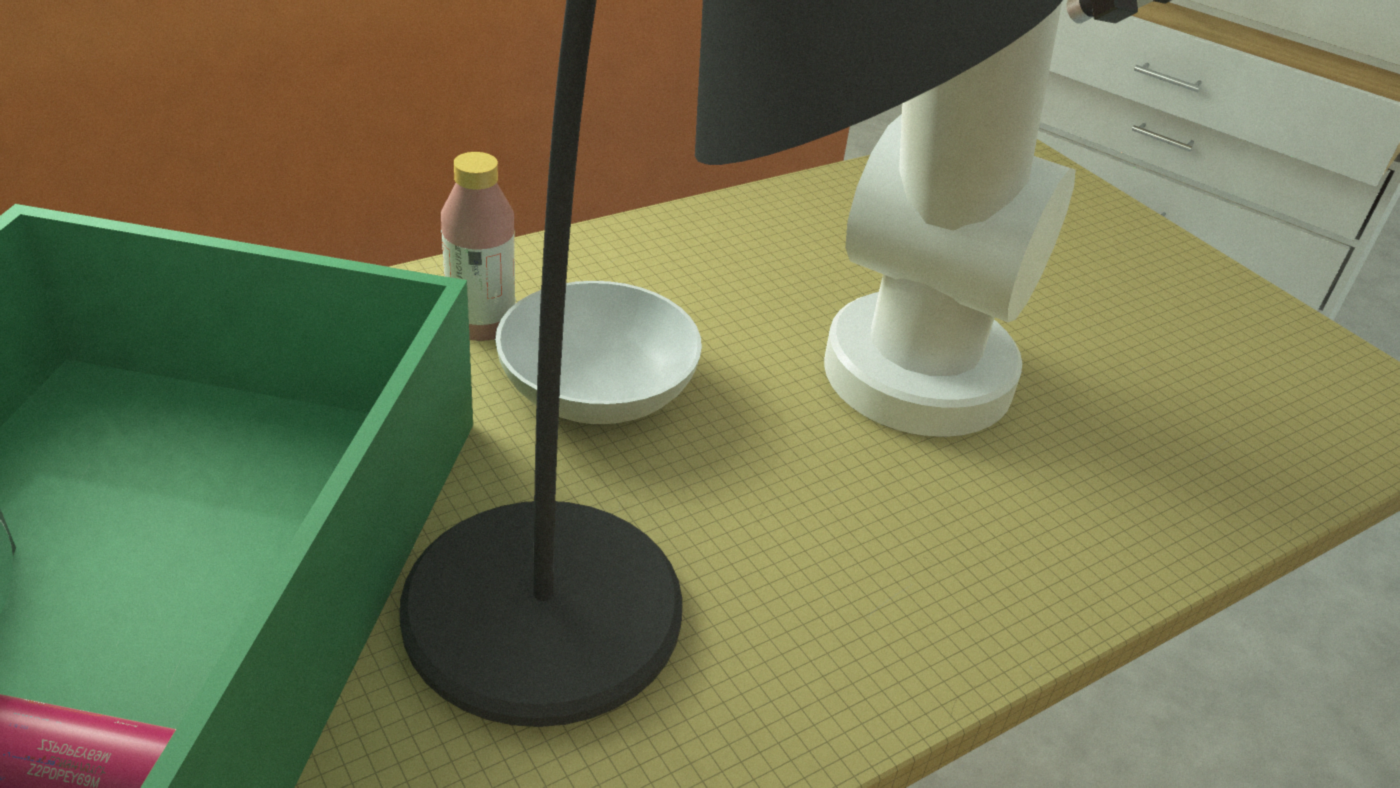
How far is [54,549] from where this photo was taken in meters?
0.684

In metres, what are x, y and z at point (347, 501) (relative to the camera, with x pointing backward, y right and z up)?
(-0.588, -0.178, -0.054)

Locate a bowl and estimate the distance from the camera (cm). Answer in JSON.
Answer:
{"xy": [605, 351], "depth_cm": 87.5}

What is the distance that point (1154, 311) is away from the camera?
0.994 meters

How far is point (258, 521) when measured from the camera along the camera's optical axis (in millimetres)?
715

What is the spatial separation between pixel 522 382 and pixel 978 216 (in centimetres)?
31.5

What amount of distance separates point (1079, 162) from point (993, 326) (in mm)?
1607

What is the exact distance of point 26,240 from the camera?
75.3 centimetres

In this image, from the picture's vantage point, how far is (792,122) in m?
0.362

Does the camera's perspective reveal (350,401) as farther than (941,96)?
Yes

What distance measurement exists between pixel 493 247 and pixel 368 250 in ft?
1.496

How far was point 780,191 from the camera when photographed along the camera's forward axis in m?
1.098

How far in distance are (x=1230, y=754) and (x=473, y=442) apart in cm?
128.5

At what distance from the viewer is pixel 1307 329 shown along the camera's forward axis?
3.260ft

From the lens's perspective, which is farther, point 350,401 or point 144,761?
point 350,401

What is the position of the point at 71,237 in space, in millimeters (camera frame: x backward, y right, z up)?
(-748, -403, 100)

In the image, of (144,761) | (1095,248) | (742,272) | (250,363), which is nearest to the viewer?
(144,761)

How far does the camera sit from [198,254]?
74.0 cm
